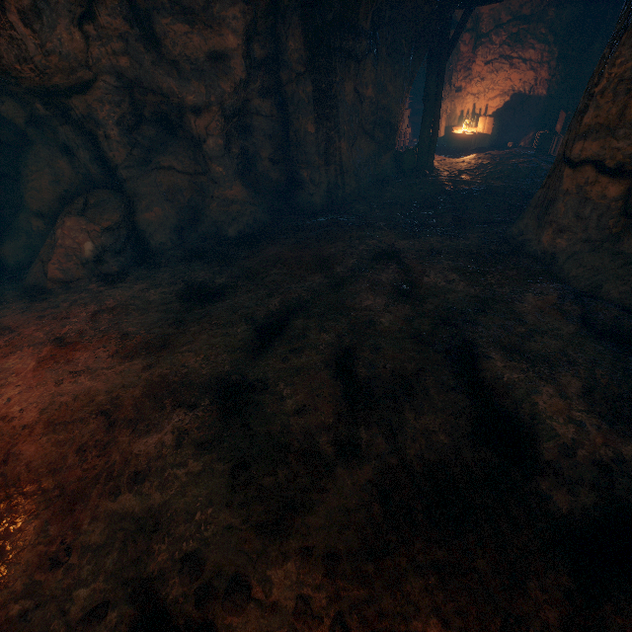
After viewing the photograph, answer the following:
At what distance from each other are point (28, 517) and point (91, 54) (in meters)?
7.04

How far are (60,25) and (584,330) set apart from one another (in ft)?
29.6

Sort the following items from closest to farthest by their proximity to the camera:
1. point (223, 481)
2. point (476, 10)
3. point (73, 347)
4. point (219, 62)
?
point (223, 481)
point (73, 347)
point (219, 62)
point (476, 10)

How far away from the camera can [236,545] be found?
2.50 metres

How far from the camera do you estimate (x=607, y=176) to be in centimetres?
438

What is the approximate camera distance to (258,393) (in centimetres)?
368

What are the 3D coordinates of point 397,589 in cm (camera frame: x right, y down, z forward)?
(59, 199, 230)

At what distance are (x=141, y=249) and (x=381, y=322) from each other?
6.00 m

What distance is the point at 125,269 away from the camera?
22.4ft

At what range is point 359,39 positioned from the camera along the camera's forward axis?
7.27 m

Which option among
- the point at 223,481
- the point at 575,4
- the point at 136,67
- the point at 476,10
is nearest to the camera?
the point at 223,481

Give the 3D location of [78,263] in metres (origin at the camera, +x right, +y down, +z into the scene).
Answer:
(-4.82, -1.07, 6.42)

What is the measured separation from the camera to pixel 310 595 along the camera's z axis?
2.24 metres

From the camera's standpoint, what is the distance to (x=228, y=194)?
298 inches

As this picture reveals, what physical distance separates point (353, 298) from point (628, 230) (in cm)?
410

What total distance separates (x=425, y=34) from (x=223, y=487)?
11.5 metres

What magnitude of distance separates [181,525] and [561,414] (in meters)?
3.76

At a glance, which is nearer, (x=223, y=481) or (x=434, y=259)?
(x=223, y=481)

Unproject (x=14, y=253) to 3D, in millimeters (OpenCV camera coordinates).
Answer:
(-6683, -1389, 7000)

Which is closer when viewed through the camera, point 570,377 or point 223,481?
point 223,481

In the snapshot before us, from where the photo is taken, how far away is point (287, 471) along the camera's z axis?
2.91 metres

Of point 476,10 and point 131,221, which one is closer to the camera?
point 131,221

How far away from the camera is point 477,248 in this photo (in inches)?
245
